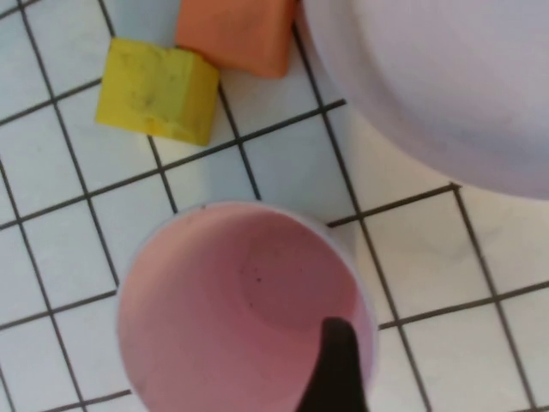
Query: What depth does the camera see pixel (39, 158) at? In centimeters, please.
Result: 30.5 cm.
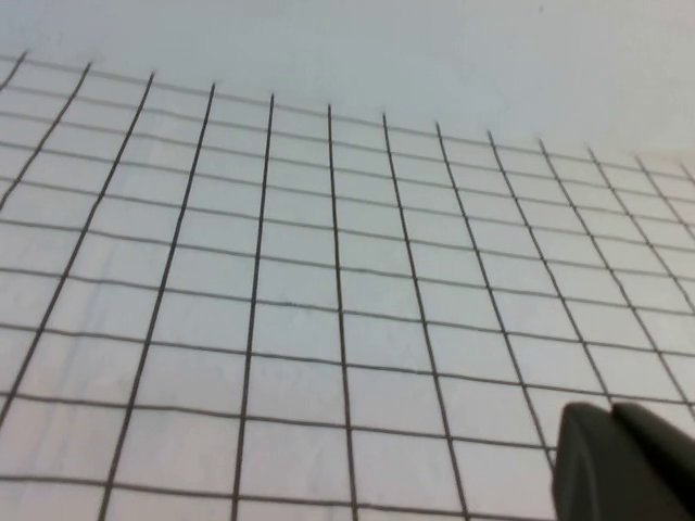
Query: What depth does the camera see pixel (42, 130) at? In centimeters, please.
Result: 44.6 cm.
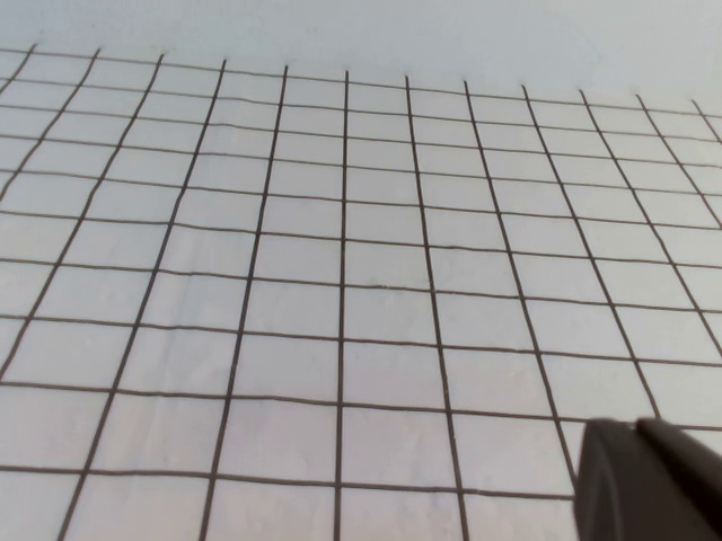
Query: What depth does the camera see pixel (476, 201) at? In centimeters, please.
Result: 45.1 cm.
